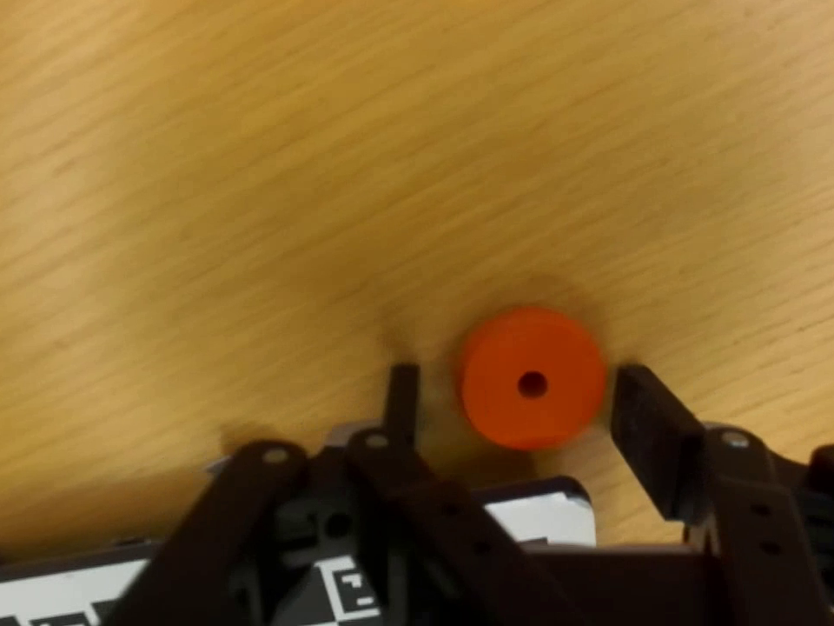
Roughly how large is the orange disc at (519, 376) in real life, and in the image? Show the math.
Physical span ≈ 3.6 cm
Opposite edges: (460, 368), (604, 389)
Span in the image = √((604 - 460)² + (389 - 368)²) = 146 px
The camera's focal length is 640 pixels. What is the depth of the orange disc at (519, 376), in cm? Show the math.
Distance = focal length × physical span / span in the image = 640 × 3.6 / 146 = 15.8 cm
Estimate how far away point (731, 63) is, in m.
0.141
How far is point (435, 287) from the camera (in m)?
0.157
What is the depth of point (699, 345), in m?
0.165
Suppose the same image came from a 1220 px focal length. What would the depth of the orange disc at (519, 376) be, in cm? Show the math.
Distance = focal length × physical span / span in the image = 1220 × 3.6 / 146 = 30.1 cm
